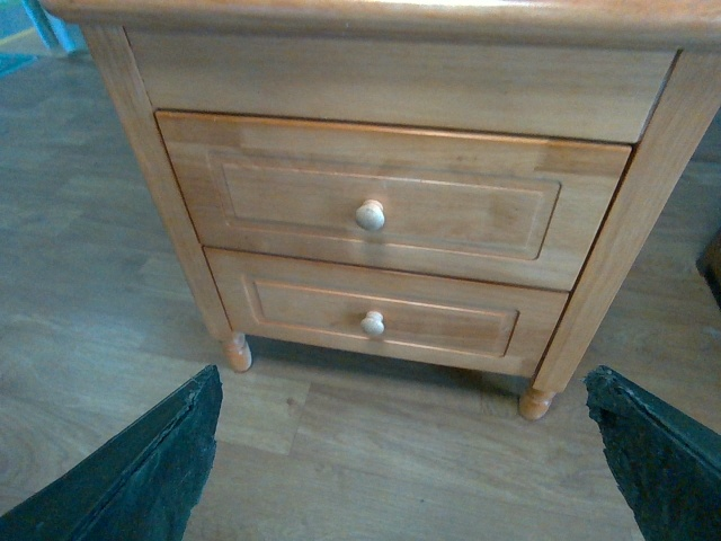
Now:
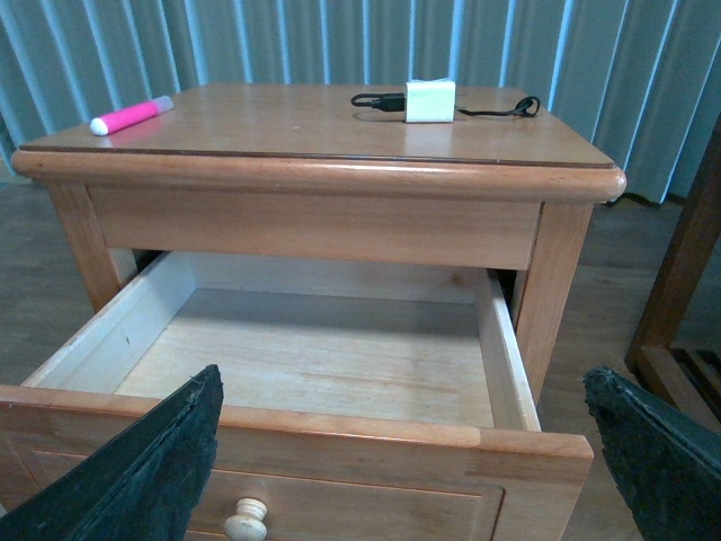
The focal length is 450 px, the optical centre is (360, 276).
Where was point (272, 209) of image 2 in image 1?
[337, 59]
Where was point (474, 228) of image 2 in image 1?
[582, 86]
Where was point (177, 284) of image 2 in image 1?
hidden
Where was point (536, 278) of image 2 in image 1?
[647, 153]
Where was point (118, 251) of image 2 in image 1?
[165, 112]
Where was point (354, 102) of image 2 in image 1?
out of view
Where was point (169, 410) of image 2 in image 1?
on the gripper
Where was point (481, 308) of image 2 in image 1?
hidden
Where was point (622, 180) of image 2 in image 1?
out of view
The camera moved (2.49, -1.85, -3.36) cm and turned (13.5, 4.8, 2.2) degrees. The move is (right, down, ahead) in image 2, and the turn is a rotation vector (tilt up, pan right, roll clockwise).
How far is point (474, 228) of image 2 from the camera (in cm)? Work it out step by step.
Same point in image 1: (582, 86)
Lens distortion: small
With the camera's turn undone = (582, 86) rotated by (-13.5, -4.8, -2.2) degrees = (519, 199)
Parallax in x = 519 − 474 = 45 px
Pixels from centre = 519 − 360 = 159 px
Depth = (focal length × move right − pixels from centre × move ahead) / parallax = (450 × 2.49 − 159 × (-3.36)) / 45 = (1120.5 − (-534.24)) / 45 = 1654.74 / 45 = 36.8 cm
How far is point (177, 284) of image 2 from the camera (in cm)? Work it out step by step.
Same point in image 1: hidden, so can't triangulate
Estimated depth ≈ 51.2 cm
